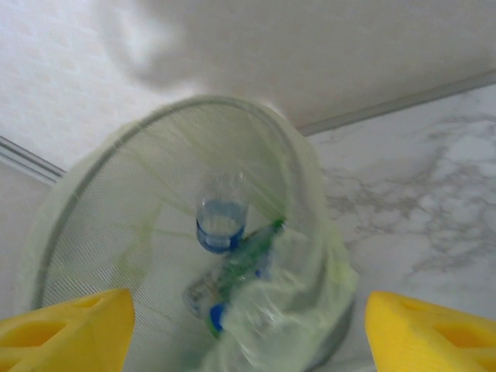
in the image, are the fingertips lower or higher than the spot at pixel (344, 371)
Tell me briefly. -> In the image, the fingertips appear higher than the spot at pixel (344, 371).
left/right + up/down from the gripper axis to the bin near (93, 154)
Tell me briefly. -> Shift 16.7 centimetres left and 2.9 centimetres down.
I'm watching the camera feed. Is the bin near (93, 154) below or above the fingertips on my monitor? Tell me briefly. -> The bin near (93, 154) appears above the fingertips in the photo.
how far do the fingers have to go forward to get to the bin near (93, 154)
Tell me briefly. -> 23.5 centimetres in the pointing direction.
